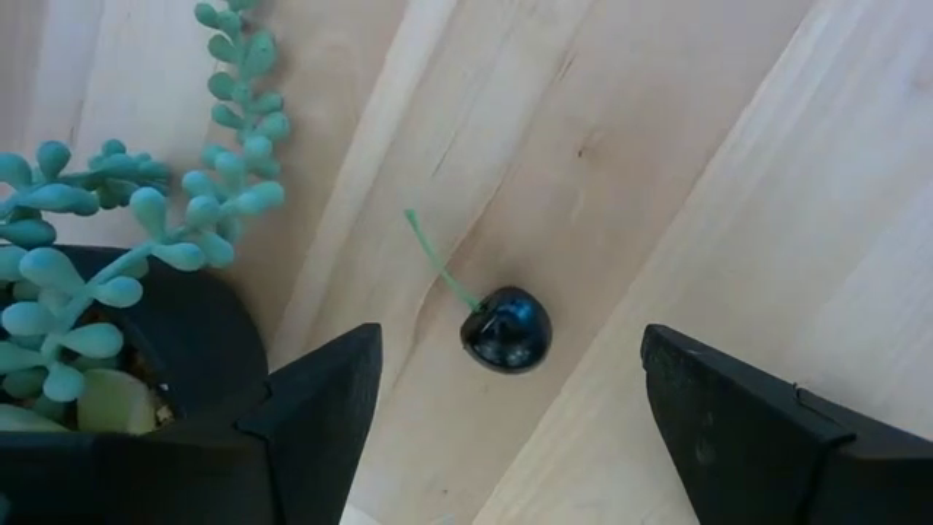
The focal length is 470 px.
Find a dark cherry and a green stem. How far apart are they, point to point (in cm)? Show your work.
Dark cherry: at (506, 328), depth ≈ 12.7 cm
Green stem: at (464, 296), depth ≈ 14.3 cm
Gap in the image plane ≈ 1.4 cm
Depth gap = 14.3 - 12.7 = 1.6 cm
Straight-line distance = √(gap in the image plane² + depth gap²) = √(1.4² + 1.6²) = 2.1 cm
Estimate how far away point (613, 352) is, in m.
0.138
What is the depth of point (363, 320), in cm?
15.2
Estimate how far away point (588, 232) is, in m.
0.132
